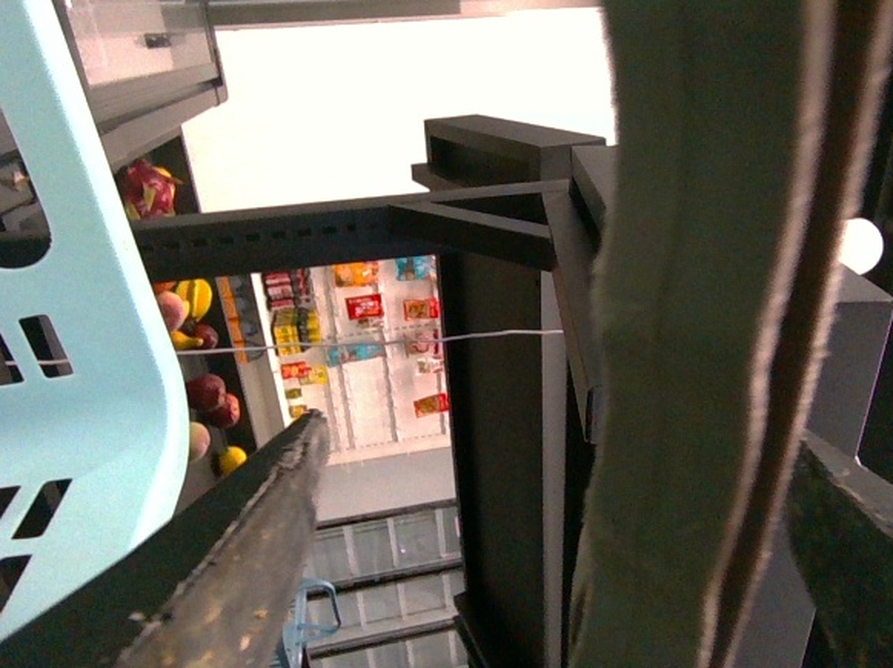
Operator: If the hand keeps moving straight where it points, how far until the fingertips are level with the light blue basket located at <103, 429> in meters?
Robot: ~0.094 m
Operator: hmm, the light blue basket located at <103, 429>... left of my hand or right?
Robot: left
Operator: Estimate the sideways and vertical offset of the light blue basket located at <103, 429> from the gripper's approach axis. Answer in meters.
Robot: 0.151 m left, 0.082 m down
